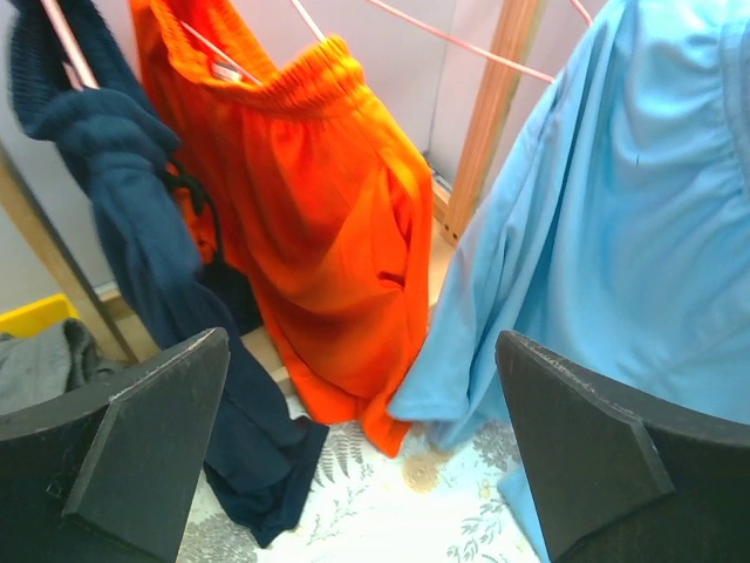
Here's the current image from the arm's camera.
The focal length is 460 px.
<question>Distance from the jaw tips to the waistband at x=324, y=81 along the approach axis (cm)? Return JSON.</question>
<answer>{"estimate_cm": 20.3}</answer>
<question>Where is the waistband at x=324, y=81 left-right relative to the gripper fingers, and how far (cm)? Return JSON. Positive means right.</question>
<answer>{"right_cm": -2.6}</answer>
